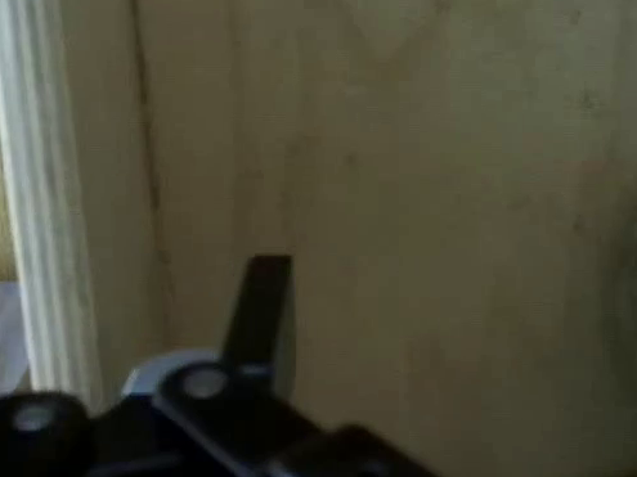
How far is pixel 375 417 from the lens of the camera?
266 mm

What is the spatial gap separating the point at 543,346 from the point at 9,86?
0.164m

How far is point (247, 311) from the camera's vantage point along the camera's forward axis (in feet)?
0.450

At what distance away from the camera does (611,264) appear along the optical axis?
25.9 cm

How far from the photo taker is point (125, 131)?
0.216 metres

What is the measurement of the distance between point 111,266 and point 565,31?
135 millimetres

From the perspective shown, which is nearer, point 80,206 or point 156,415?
point 156,415

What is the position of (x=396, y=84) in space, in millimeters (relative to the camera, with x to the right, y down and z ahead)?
(21, -41, 248)

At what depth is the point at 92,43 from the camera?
185 mm

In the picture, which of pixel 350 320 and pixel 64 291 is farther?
pixel 350 320

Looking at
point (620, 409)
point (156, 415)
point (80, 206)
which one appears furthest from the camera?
point (620, 409)

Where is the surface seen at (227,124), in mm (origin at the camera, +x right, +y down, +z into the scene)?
(-24, -30, 249)

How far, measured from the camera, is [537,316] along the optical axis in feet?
0.858

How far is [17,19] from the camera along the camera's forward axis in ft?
0.518

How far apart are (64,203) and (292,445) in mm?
82

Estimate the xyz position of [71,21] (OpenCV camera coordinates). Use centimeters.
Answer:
(-4.3, -3.9, 16.7)

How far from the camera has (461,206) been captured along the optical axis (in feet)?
0.836

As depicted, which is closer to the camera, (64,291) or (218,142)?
(64,291)

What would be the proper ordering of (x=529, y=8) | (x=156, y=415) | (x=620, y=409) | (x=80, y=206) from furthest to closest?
1. (x=620, y=409)
2. (x=529, y=8)
3. (x=80, y=206)
4. (x=156, y=415)

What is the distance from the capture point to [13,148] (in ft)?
0.531

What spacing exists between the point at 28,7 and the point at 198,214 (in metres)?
0.103

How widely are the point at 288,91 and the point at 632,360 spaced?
0.122m

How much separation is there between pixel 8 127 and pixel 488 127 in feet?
0.436
